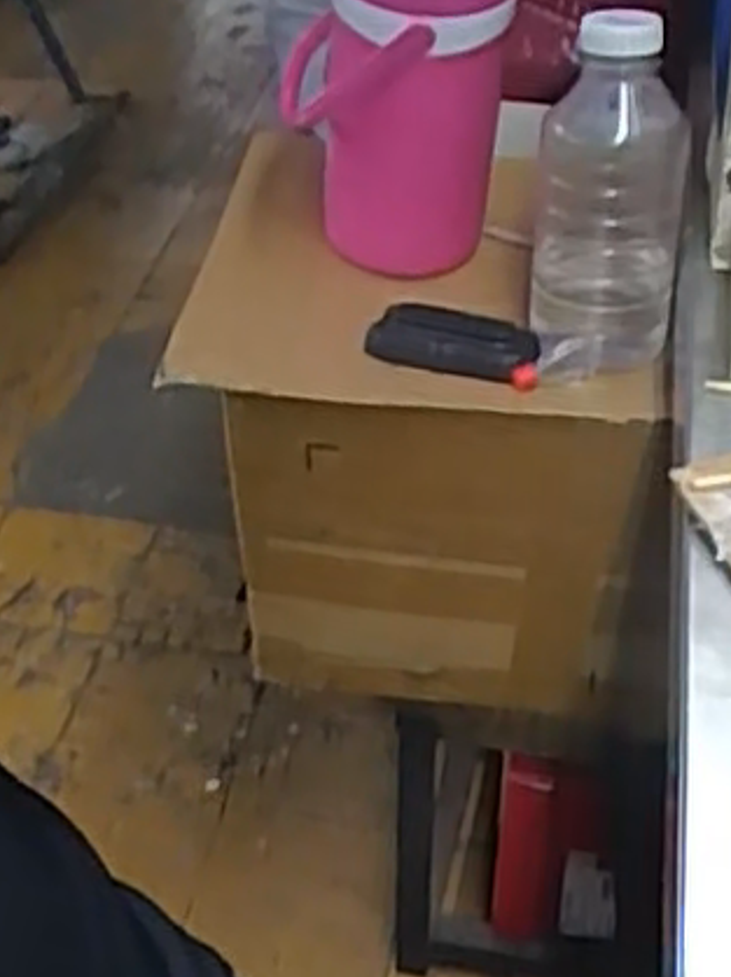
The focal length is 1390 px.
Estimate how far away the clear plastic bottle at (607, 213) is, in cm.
84.7
